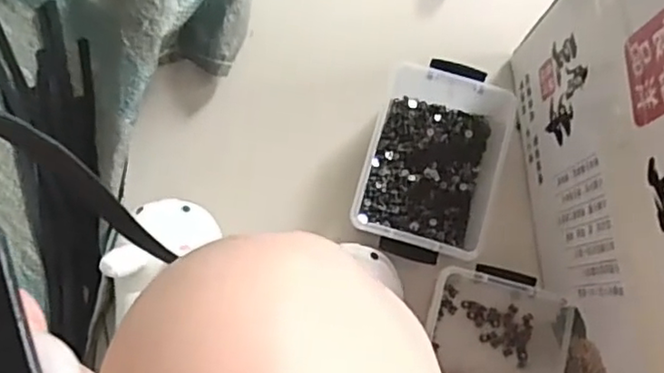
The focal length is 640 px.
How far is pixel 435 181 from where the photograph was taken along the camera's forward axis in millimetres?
661

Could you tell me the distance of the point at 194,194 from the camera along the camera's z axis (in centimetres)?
63.1

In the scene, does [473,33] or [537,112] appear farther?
[473,33]

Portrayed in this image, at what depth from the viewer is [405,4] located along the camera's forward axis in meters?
0.714

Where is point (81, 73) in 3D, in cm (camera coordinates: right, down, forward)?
(-26.9, -12.2, 68.5)

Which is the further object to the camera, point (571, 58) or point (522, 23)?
point (522, 23)

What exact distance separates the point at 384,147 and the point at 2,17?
44.1 cm

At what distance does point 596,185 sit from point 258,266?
15.83 inches

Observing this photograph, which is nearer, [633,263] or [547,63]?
[633,263]

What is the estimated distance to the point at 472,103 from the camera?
681mm

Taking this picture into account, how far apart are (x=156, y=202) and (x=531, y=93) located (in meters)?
0.387

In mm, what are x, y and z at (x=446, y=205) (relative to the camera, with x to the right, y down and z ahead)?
(118, 20, 656)

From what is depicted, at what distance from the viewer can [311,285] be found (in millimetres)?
199

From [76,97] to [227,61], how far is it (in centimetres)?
16.7

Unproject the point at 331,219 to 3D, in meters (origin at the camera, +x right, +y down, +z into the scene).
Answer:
(0.000, 0.033, 0.644)

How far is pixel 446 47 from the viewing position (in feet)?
2.307

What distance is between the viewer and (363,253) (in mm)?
609

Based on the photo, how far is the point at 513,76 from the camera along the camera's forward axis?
0.692 m

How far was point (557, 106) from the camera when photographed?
583mm

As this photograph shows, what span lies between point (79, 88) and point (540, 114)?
47.7 centimetres

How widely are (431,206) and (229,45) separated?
265mm

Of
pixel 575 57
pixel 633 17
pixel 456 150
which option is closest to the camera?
pixel 633 17

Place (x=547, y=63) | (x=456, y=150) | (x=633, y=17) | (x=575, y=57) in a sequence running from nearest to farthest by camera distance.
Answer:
(x=633, y=17)
(x=575, y=57)
(x=547, y=63)
(x=456, y=150)
